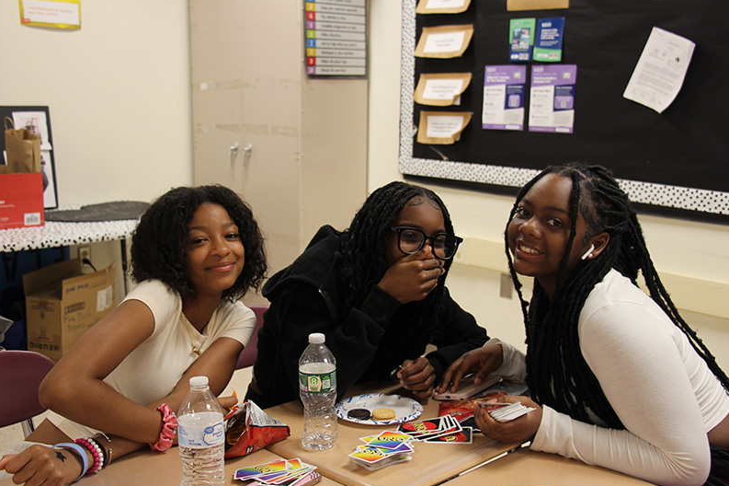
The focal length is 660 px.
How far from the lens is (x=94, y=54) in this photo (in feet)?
13.1

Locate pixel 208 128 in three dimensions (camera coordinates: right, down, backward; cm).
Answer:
(-102, -74, -426)

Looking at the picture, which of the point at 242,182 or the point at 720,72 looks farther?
the point at 242,182

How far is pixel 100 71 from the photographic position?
403 cm

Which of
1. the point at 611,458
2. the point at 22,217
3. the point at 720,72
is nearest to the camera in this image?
the point at 611,458

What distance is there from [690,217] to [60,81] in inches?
137

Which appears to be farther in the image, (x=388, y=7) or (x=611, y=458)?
(x=388, y=7)

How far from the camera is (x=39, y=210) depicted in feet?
10.7

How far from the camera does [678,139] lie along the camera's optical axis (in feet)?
8.86

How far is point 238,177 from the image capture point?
4.08 metres

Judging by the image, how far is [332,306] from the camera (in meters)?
1.66

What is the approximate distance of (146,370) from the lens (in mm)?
1615

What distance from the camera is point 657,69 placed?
8.92ft

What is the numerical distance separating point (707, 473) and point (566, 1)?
230cm

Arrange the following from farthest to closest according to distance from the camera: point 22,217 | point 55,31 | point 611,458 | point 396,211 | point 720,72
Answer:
1. point 55,31
2. point 22,217
3. point 720,72
4. point 396,211
5. point 611,458

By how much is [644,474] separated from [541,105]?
2.16 m

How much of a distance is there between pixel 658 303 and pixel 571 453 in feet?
1.44

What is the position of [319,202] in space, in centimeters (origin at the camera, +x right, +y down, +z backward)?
(-27, -24, -386)

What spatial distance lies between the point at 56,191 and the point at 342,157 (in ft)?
5.58

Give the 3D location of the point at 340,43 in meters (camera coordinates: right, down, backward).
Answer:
(-0.14, -1.15, -3.78)

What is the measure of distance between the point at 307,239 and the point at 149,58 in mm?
1614

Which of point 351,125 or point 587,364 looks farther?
point 351,125

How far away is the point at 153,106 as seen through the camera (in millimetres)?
4262
